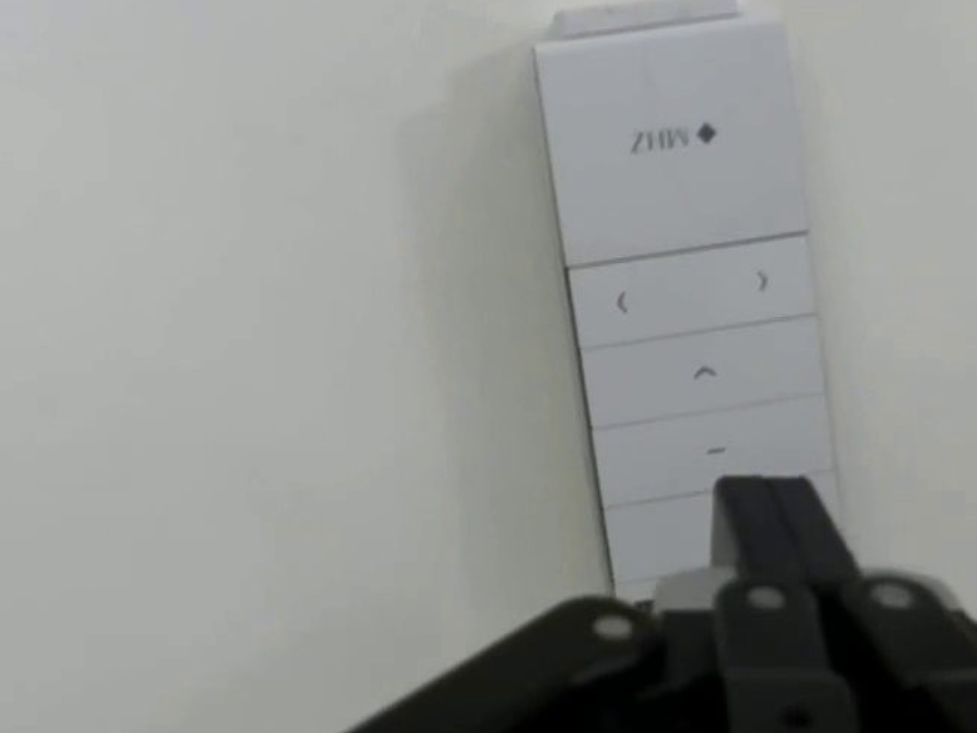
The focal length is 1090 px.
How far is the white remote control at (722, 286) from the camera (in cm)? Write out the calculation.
True span: about 4.1 cm
Edge pixels: (573, 309), (810, 274)
Apparent span = sqrt((810 - 573)^2 + (309 - 274)^2) = 240 px
Distance from the camera = focal length * true span / apparent span = 1090 * 4.1 / 240 = 18.6 cm
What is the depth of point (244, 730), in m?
0.20
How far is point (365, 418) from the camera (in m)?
0.20
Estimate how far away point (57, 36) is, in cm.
18.7
